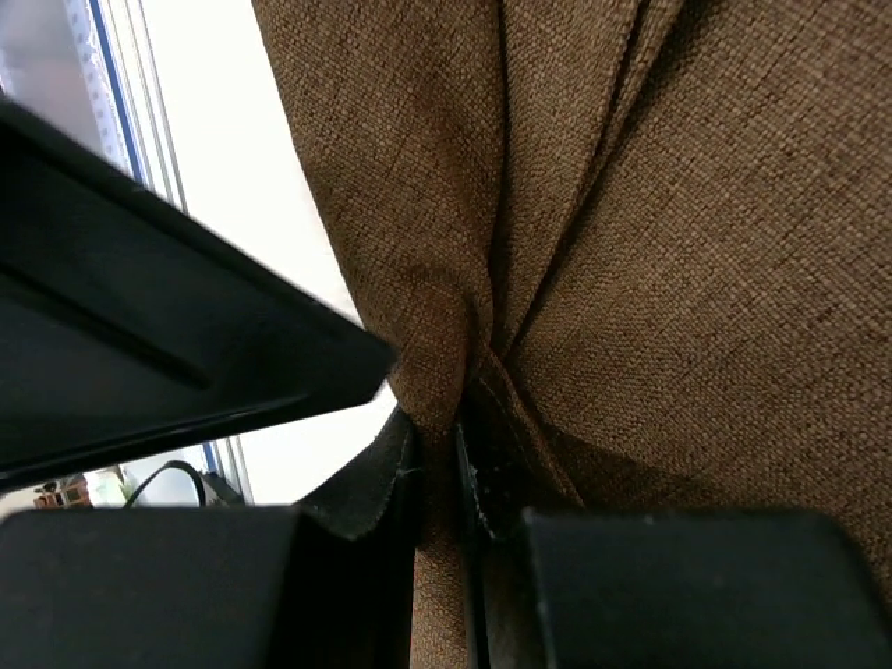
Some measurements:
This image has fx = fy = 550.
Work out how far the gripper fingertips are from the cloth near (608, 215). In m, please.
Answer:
about 0.073 metres
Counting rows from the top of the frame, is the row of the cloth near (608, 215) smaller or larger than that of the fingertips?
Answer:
smaller
